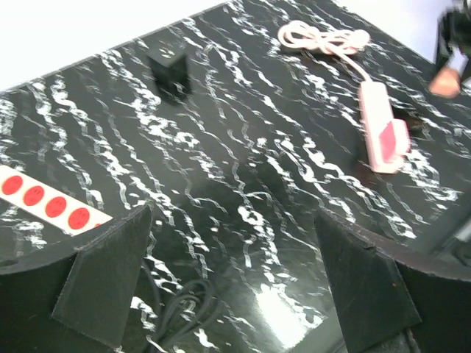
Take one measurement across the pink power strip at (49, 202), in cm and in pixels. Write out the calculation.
Physical size ≈ 4.8 cm
Endpoints: (42, 219), (56, 190)
Size in pixels = √((56 - 42)² + (219 - 190)²) = 32 px
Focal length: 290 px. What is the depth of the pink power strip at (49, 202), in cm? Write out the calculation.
Depth = focal length · physical size / size in pixels = 290 · 4.8 / 32 = 43.5 cm
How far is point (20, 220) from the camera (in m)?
0.457
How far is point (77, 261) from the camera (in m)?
0.082
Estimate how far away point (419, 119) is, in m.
0.570
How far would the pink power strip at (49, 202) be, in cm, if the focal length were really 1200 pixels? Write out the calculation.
Depth = focal length · physical size / size in pixels = 1200 · 4.8 / 32 = 180.0 cm
